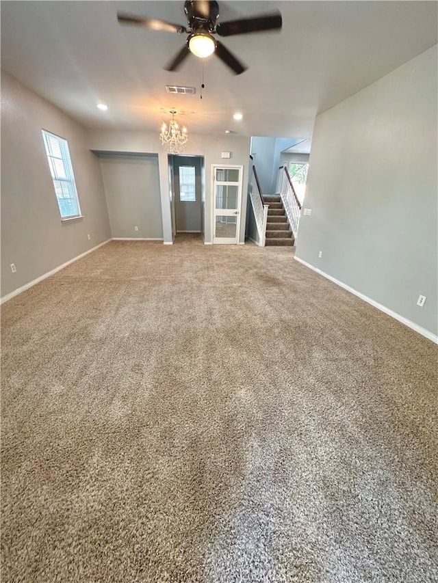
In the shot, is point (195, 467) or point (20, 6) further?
point (20, 6)

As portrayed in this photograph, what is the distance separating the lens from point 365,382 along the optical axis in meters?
1.73

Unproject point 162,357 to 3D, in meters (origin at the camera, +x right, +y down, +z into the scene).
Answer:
(-0.49, 0.57, 1.94)

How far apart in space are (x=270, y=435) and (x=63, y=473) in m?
1.10

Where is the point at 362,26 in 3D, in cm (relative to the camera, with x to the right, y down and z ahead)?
(124, -230, 196)

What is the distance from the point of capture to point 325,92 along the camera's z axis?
3.17 m

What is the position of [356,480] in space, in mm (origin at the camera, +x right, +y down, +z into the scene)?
(682, 942, 1120)

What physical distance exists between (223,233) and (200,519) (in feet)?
20.3

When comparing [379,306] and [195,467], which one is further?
[379,306]

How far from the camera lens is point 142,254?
521 cm

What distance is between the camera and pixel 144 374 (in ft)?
5.74

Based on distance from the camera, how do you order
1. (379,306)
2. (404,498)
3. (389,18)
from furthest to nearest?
(379,306) → (389,18) → (404,498)

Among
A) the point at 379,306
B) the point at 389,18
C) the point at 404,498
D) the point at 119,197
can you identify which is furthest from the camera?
the point at 119,197

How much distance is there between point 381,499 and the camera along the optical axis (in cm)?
105

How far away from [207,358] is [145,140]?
572 cm

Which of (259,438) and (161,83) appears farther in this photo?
(161,83)

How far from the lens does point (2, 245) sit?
2.82 metres

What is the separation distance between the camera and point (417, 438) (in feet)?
4.40

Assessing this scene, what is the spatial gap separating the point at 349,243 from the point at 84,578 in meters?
3.99

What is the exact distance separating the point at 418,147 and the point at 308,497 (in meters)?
3.27

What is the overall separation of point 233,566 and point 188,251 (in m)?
5.21

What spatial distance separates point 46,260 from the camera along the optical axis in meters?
3.74

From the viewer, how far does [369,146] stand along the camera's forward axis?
2963 millimetres
